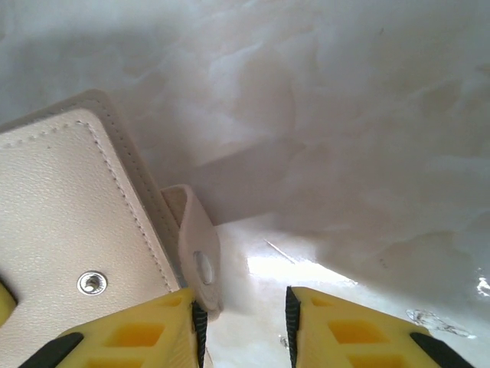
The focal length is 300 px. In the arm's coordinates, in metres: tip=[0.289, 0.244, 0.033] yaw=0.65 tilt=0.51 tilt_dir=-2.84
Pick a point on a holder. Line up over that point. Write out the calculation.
Holder: pixel (69, 230)
Spot straight below the gripper: (275, 266)
Error right in the image ≈ -0.047 m
Error up in the image ≈ 0.022 m
Image right, in the arm's axes = (cos(yaw), sin(yaw)) = (cos(0.65), sin(0.65)) = (0.796, 0.605)
Image up, in the arm's axes = (-sin(yaw), cos(yaw)) = (-0.605, 0.796)
Move = error right × image right + error up × image up = -0.047 × (0.796, 0.605) + 0.022 × (-0.605, 0.796) = (-0.051, -0.011) m
Target = tip + move = (0.289, 0.244) + (-0.051, -0.011) = (0.238, 0.233) m
Length of the move = √((-0.051)² + (-0.011)²) = 0.052 m
Lined up before moving (within 0.02 m)? 0.052 ≥ 0.02, so no
